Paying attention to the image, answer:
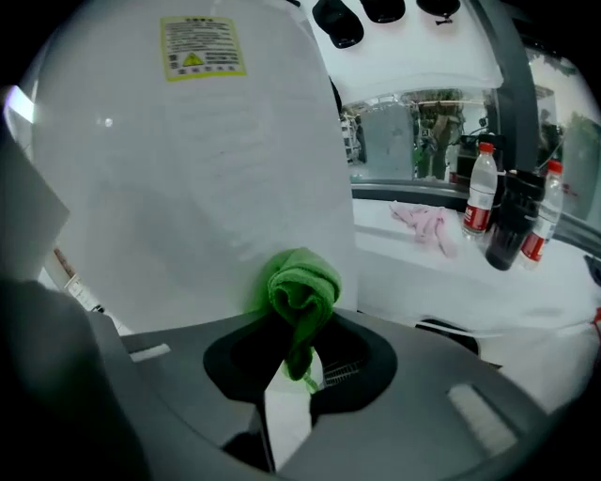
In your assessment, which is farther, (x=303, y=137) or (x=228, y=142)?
(x=303, y=137)

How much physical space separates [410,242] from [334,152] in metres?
0.27

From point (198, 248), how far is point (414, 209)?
1.669 ft

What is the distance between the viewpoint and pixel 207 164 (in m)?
0.07

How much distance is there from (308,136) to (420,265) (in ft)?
0.96

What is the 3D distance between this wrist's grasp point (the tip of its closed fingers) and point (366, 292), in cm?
18.4

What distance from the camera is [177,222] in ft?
0.21

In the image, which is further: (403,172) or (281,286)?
(403,172)

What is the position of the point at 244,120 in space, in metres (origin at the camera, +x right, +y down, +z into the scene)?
(-0.039, -0.079, 0.076)

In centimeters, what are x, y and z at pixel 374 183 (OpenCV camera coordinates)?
(31.7, -23.8, 56.1)

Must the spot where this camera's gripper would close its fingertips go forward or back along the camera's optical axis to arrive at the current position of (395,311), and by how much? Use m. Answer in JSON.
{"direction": "forward", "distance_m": 0.081}

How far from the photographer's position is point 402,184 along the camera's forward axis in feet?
1.56

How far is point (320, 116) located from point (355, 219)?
13.60 inches

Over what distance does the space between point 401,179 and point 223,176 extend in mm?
693

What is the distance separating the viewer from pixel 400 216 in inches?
14.02

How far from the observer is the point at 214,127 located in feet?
0.21

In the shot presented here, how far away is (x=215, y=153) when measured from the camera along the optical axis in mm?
70

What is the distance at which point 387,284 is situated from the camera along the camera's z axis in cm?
22.9

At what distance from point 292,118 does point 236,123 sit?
0.182 feet

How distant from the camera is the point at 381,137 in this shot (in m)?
0.55

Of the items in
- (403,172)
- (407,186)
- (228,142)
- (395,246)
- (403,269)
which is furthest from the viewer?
(403,172)

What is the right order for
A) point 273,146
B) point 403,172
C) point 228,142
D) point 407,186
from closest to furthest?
point 228,142 < point 273,146 < point 407,186 < point 403,172

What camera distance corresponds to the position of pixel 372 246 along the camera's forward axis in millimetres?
314

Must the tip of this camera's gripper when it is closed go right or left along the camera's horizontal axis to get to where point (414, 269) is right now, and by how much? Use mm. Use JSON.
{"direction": "right", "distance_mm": 224}

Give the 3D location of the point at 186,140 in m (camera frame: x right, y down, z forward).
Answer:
(-0.064, -0.054, 0.055)

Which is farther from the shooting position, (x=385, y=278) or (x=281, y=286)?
(x=385, y=278)

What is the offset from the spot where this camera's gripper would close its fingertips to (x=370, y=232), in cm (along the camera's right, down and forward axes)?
(18.9, -6.7, 24.9)
